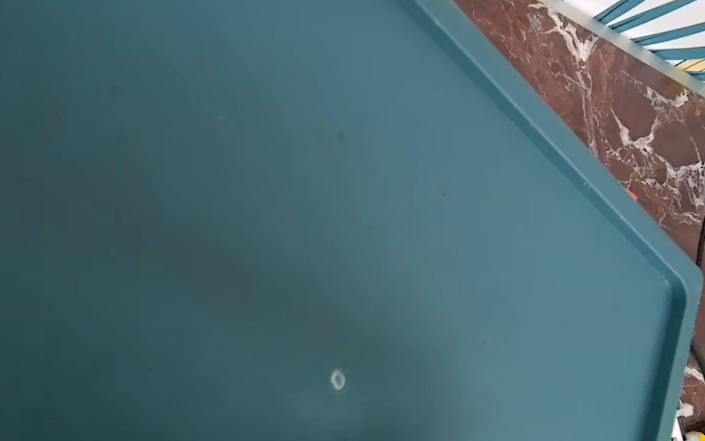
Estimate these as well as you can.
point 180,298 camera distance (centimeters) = 9.8
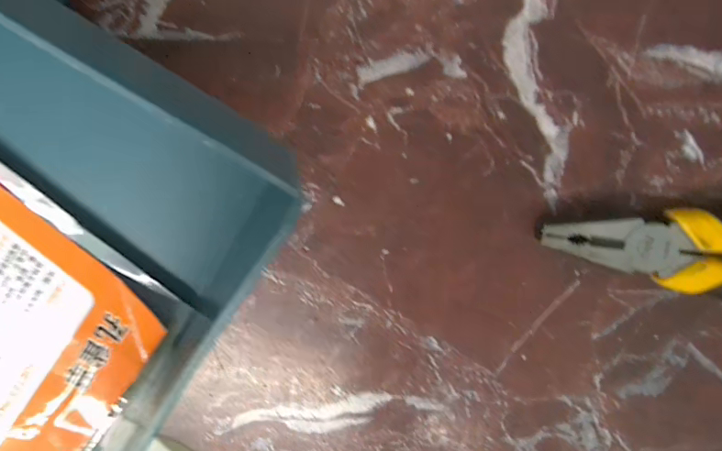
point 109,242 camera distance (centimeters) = 18.5
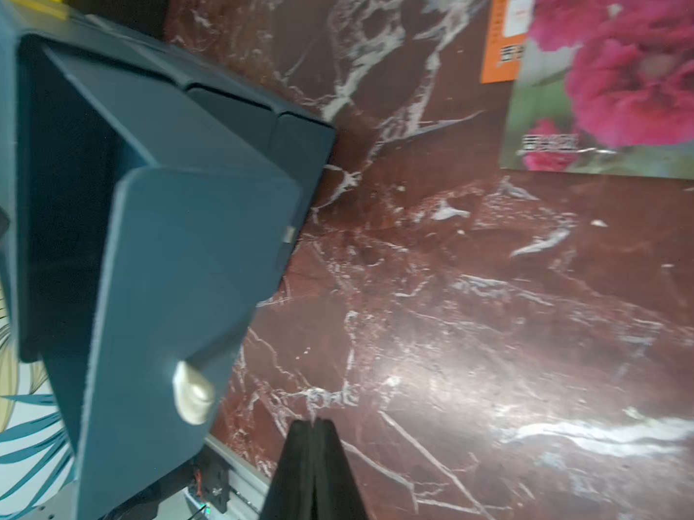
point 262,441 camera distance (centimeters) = 41.1
